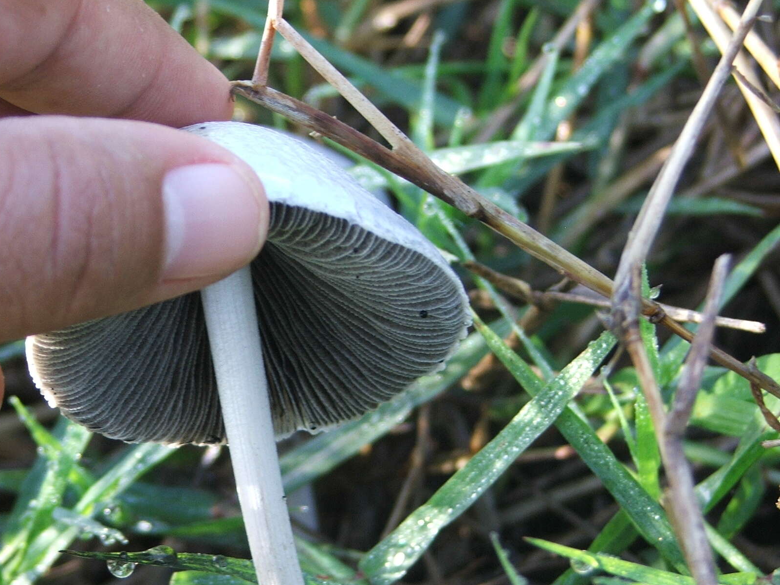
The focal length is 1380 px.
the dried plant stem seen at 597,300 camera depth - 176 millimetres
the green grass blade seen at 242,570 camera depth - 165 millimetres
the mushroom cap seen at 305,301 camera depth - 181 millimetres
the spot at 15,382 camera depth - 247 millimetres
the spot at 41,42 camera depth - 181 millimetres
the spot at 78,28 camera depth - 184 millimetres
